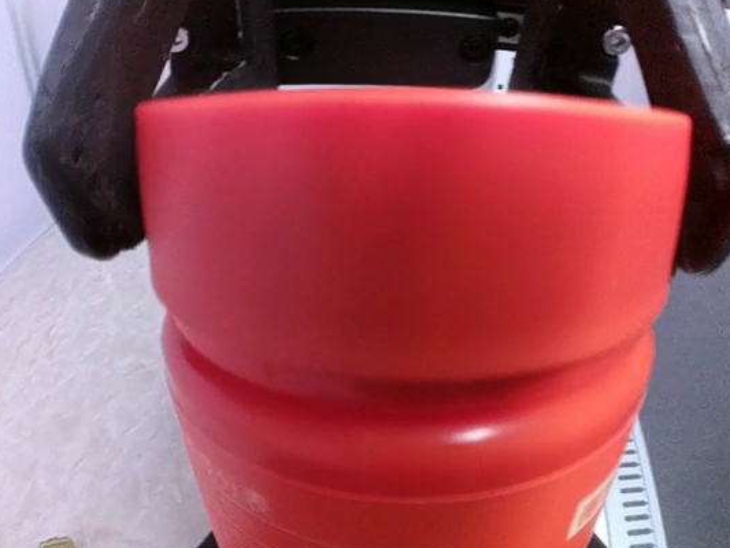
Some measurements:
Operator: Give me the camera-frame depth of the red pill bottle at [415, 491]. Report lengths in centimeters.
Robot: 4
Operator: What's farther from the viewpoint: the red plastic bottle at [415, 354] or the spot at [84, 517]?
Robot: spot at [84, 517]
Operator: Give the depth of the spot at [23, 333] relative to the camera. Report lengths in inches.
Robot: 19
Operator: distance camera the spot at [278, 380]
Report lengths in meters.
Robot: 0.05
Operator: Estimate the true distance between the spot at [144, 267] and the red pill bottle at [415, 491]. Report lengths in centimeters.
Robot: 61
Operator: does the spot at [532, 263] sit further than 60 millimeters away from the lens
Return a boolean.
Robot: False
